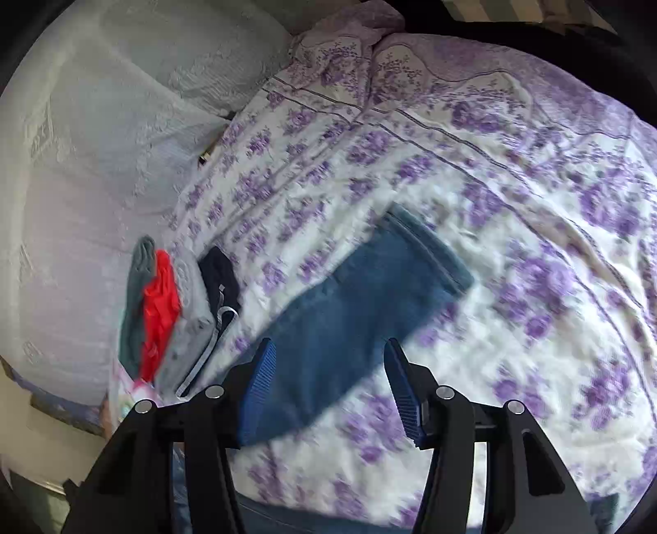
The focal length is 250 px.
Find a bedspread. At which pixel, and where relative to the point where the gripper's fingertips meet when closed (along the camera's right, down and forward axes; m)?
[513,206], offset (0.153, -0.098, 0.035)

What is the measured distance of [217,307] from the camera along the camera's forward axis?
0.37 metres

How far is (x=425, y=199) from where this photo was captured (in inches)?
9.04

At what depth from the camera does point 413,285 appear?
0.21 m

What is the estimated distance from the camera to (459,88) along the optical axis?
0.757 feet

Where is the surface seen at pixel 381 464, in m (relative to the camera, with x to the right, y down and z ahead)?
(0.042, 0.150, 0.163)

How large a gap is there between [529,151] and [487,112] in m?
0.08

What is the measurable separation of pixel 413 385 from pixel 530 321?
12.4 centimetres

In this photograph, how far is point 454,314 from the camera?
17.7 cm

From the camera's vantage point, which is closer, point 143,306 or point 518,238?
point 518,238

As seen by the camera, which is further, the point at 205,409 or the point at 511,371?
the point at 511,371

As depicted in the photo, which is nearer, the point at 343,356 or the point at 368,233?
the point at 343,356

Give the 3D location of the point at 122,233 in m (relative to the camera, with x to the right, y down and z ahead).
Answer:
(-0.566, -0.126, 0.506)

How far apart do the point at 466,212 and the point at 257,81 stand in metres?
0.49

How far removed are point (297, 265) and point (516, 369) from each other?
260 mm

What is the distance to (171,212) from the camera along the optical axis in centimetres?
51.5

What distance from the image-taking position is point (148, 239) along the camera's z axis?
0.34m

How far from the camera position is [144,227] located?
0.52m
